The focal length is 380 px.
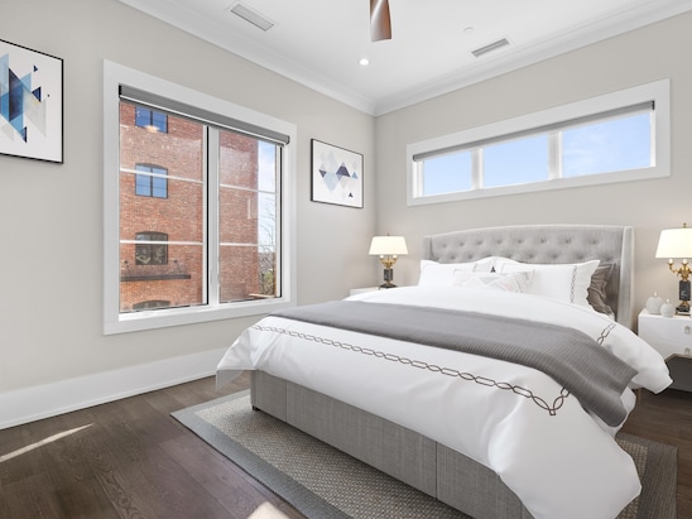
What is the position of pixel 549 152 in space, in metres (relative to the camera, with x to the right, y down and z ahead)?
(1.90, -1.00, 3.42)

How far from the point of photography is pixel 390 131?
466cm

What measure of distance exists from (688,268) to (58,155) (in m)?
4.33

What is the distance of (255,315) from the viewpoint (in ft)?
11.9

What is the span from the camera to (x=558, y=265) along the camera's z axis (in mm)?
2796

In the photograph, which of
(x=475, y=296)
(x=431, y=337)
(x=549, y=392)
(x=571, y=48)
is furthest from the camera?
(x=571, y=48)

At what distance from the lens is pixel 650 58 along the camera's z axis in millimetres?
2842

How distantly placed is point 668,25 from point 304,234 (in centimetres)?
350

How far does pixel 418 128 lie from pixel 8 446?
4287mm

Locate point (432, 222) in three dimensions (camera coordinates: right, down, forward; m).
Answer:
(0.99, -0.41, 4.24)

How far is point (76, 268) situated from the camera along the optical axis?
8.54 ft

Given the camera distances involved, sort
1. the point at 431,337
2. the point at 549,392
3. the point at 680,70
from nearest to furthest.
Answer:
the point at 549,392 → the point at 431,337 → the point at 680,70

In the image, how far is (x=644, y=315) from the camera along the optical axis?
2.53 m

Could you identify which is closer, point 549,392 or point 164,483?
point 549,392

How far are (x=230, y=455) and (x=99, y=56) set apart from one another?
2721 mm

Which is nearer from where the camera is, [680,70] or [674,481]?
[674,481]

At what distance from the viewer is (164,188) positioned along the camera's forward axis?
3143 millimetres

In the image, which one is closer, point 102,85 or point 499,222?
point 102,85

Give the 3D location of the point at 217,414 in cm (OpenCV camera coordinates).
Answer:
(-79, 97, 241)

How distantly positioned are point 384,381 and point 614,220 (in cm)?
267

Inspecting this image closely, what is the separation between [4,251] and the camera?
2.35m

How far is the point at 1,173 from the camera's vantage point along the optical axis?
2343mm

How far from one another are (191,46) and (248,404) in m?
2.84
